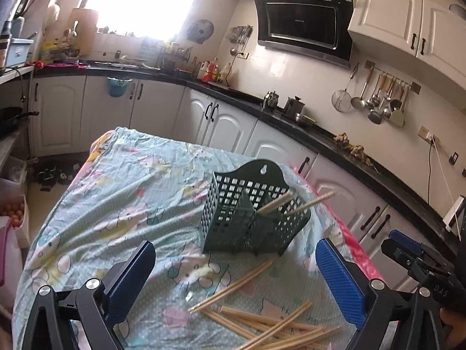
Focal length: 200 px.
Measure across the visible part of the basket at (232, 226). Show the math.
Actual size ≈ 17.6 cm
Edges: (254, 253), (257, 159)
Size in the image = √((257 − 254)² + (253 − 159)²) = 94 px
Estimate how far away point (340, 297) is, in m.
0.08
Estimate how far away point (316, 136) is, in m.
0.92
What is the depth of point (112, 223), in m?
0.30
